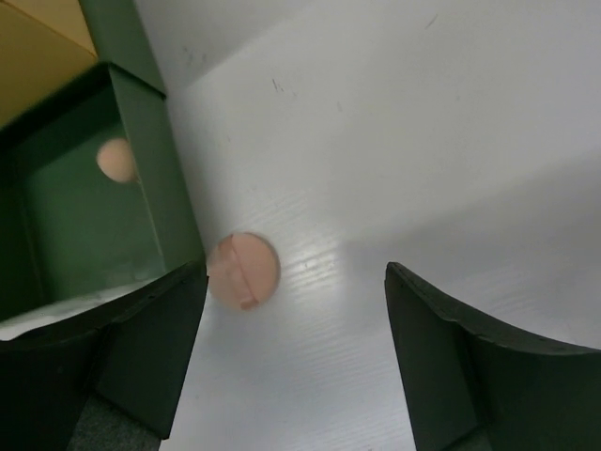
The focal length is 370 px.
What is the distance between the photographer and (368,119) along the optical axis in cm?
27.0

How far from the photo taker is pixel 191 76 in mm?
313

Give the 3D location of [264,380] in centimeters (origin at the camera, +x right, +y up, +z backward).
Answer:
(-3.4, -12.1, -28.2)

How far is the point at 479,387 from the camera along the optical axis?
0.066 metres

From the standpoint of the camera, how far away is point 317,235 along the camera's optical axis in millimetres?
276

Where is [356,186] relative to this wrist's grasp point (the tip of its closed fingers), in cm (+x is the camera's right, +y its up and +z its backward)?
(4.1, 4.6, -12.1)

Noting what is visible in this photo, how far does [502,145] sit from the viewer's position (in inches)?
9.62

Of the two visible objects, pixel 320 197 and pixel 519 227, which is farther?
pixel 320 197

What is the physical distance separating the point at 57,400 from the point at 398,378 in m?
0.233

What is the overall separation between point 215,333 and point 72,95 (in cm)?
23.9

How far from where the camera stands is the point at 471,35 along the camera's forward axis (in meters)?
0.253

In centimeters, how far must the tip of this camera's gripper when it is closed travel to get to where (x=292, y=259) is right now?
13.2

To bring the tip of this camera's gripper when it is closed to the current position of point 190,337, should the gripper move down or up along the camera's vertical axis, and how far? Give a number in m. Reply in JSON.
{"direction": "down", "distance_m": 0.021}

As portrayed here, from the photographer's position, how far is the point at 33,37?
0.687 feet

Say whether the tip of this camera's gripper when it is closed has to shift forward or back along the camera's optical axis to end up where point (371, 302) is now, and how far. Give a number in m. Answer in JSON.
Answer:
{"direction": "forward", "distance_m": 0.114}

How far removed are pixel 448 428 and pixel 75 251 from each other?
0.353 m

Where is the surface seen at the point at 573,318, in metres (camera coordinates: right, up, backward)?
(0.166, -0.060, -0.229)

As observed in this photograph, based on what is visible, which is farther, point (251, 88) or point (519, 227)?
point (251, 88)

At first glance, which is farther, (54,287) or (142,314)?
(54,287)

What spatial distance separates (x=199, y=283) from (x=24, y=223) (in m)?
0.312

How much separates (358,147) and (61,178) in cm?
27.7

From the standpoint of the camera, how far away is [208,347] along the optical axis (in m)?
0.296

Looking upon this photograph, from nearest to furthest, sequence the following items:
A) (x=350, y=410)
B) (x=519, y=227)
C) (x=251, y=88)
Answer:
(x=519, y=227)
(x=350, y=410)
(x=251, y=88)

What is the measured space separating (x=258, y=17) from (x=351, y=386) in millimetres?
296

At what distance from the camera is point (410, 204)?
0.259 meters

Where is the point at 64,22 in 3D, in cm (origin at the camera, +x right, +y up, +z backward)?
(-15.0, 12.3, -22.4)

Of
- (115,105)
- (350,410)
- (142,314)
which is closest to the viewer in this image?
(142,314)
